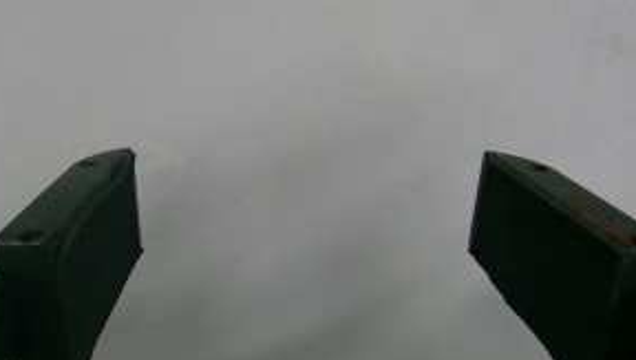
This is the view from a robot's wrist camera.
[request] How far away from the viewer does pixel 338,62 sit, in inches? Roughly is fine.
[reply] About 6 inches
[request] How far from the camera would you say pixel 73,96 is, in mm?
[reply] About 137 millimetres
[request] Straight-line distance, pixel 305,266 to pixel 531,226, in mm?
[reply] About 58 millimetres
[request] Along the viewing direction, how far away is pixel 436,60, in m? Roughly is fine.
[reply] About 0.16 metres
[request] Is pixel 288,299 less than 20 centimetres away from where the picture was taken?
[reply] Yes
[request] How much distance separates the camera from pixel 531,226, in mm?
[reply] About 87 millimetres
